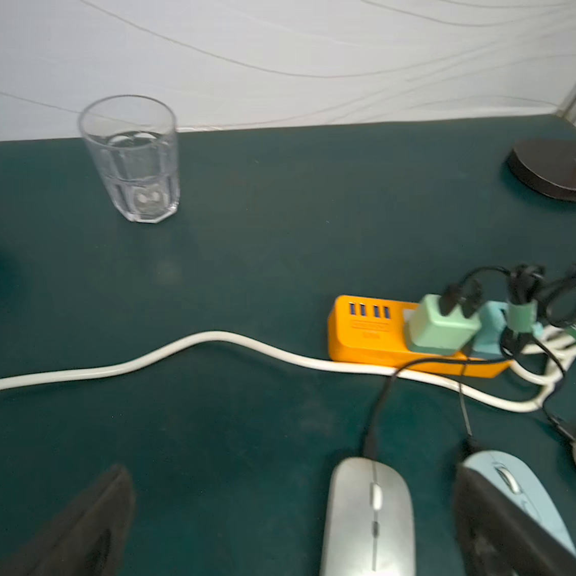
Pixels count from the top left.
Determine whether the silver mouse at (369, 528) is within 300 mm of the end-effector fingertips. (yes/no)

yes

